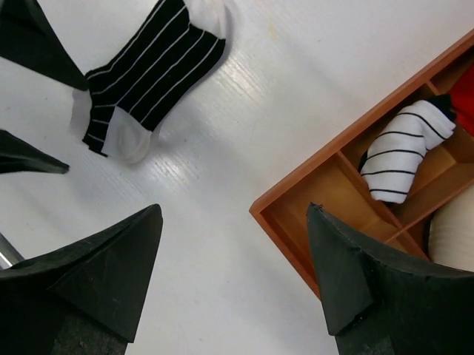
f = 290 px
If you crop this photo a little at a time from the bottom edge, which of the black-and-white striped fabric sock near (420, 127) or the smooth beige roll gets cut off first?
The smooth beige roll.
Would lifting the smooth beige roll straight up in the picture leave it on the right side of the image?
Yes.
